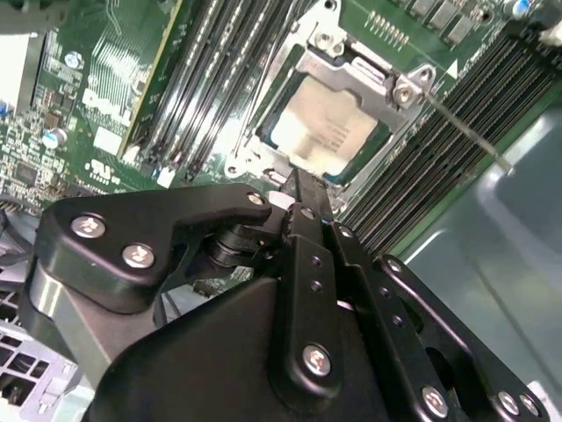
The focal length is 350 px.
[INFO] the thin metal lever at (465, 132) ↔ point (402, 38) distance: 6.0 cm
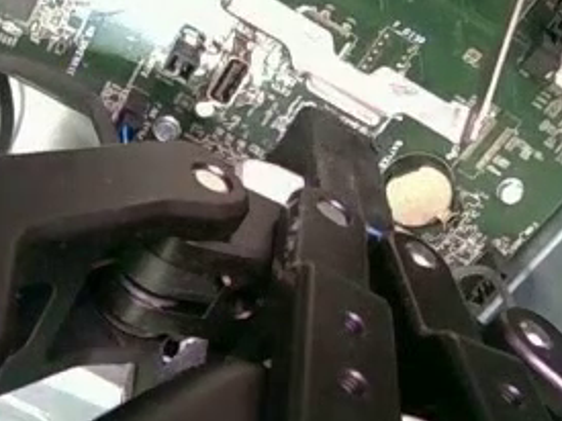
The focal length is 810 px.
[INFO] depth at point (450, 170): 23.7 cm
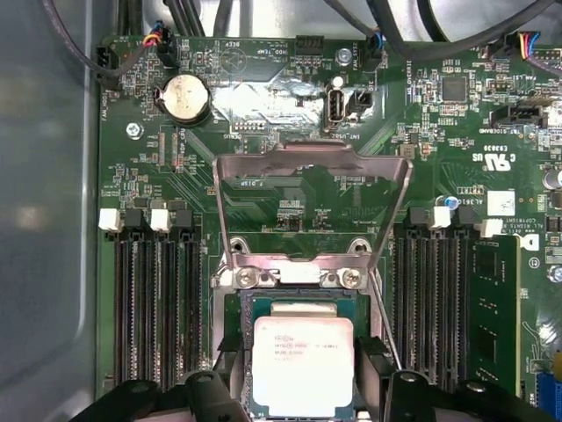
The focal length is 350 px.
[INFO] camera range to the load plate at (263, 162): 15.8 cm
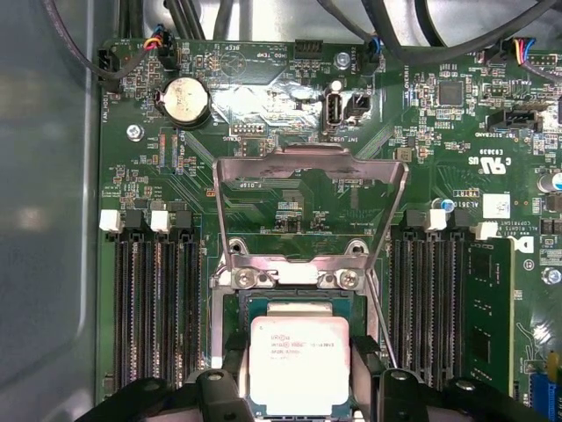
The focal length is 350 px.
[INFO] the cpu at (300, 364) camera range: 14.7 cm
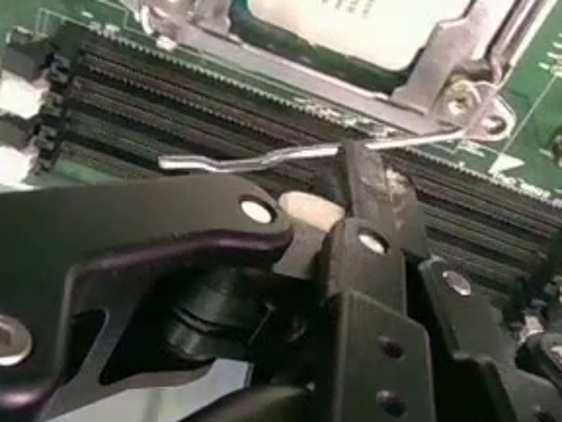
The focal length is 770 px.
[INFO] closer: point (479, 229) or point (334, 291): point (334, 291)
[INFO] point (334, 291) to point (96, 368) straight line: 3.2 cm
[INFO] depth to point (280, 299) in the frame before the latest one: 15.5 cm
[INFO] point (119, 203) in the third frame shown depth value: 15.7 cm
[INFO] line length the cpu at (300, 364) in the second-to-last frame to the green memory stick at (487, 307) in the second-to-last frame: 8.1 cm
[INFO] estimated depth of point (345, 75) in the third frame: 16.0 cm
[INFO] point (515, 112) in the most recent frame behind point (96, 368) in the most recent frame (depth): 9.0 cm
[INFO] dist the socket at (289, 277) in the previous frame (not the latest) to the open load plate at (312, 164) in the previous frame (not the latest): 5.3 cm
